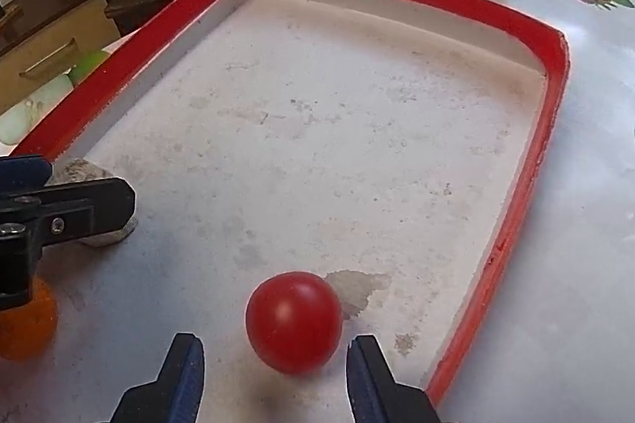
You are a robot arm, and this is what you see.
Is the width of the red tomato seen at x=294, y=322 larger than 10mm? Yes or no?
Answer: yes
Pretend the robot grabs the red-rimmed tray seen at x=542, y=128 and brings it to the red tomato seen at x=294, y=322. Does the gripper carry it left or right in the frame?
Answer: left
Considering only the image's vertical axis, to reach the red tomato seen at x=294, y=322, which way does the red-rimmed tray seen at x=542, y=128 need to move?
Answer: down
